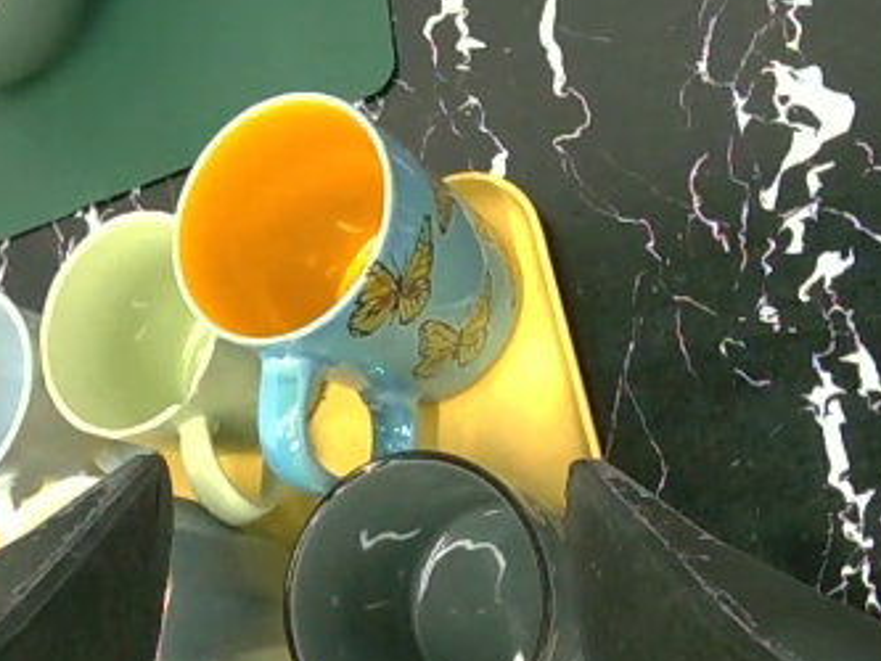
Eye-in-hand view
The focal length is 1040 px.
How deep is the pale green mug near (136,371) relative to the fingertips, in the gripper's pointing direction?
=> Around 19.4 centimeters.
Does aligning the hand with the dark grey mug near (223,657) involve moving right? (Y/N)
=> N.
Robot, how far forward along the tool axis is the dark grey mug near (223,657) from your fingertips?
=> Around 5.6 centimeters.
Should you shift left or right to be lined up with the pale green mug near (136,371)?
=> Left.
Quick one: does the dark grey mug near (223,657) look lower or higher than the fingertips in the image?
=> Lower.
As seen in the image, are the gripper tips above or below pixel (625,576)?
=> Above.
